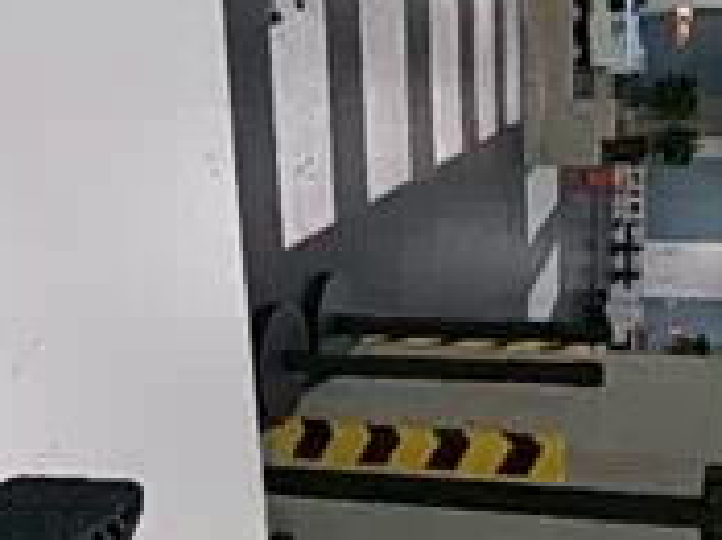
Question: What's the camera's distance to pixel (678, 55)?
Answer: 13.618 m

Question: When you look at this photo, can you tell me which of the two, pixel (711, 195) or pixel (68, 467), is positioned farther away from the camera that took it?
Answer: pixel (711, 195)

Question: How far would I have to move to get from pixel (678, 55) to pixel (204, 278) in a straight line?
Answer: 14.427 m

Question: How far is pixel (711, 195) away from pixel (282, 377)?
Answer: 12.966 m

